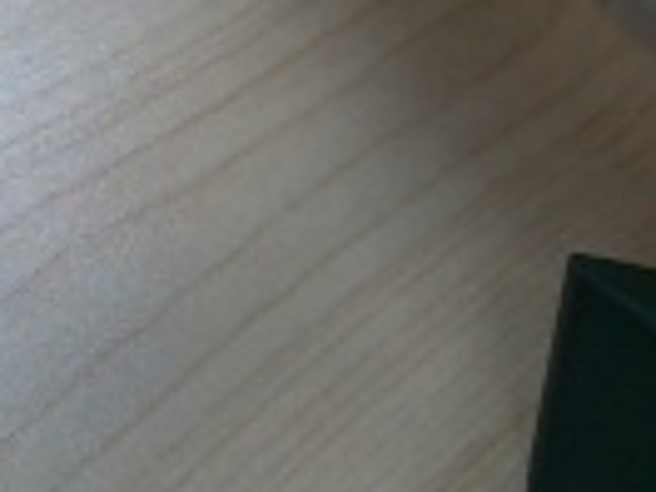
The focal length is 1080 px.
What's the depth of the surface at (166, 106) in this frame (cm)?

12.1 centimetres

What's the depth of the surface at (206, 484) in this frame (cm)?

10.1 centimetres

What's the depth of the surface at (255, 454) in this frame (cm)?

10.3 centimetres

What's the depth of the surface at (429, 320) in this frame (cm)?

11.5 centimetres

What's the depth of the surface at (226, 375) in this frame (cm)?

10.7 centimetres

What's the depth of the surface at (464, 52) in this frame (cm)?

13.4 centimetres

